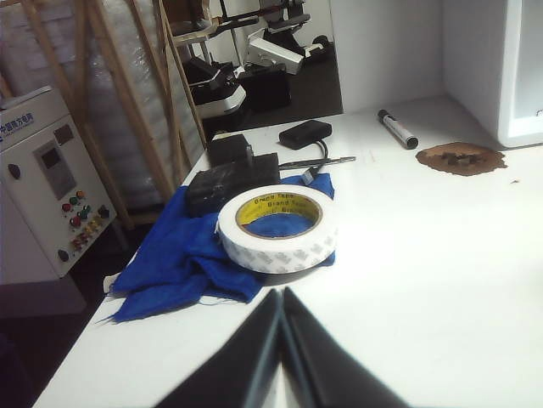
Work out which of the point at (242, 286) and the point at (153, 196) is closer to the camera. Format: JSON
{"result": "point at (242, 286)"}
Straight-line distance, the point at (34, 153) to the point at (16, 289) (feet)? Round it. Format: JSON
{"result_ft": 2}
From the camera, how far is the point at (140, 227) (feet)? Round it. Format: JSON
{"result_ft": 8}
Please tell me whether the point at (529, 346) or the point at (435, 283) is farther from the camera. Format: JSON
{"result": "point at (435, 283)"}
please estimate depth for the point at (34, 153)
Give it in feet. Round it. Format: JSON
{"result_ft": 5}
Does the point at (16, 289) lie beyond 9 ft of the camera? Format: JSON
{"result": false}
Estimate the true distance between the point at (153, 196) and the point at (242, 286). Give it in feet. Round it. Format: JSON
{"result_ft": 7}
